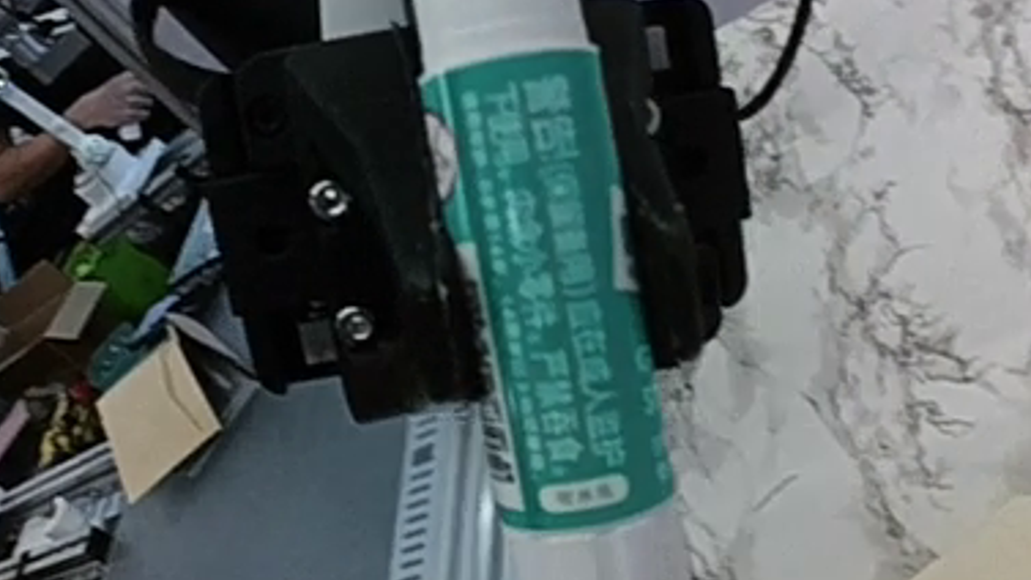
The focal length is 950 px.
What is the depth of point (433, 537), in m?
0.55
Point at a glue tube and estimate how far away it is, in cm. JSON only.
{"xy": [515, 97], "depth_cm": 9.2}
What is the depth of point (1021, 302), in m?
0.41
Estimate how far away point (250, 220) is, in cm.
17.3
